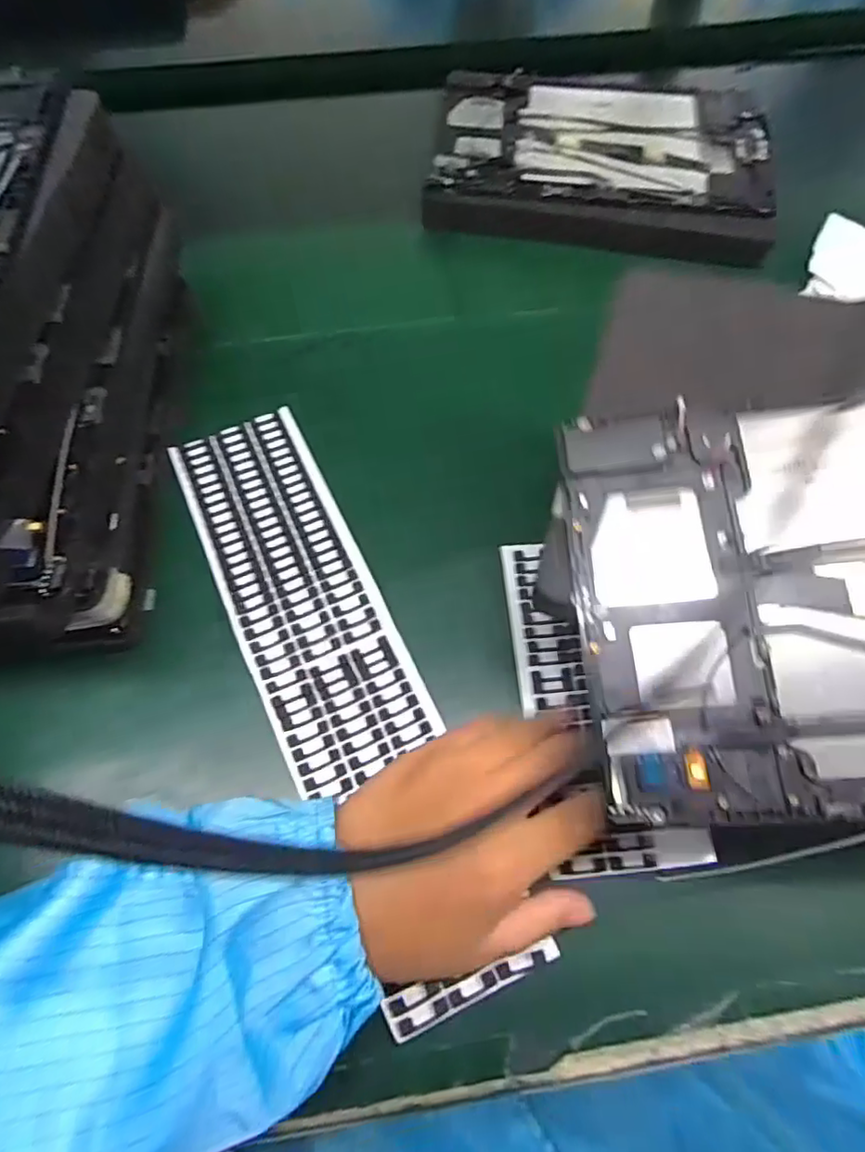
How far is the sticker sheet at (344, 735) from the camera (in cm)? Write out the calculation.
Edges: (247, 422), (476, 1004)
Actual size ≈ 29.8 cm
Size in the image = √((476 - 247)² + (1004 - 422)²) = 625 px
Focal length ≈ 610 px
Distance = focal length × actual size / size in the image = 610 × 29.8 / 625 = 29.1 cm
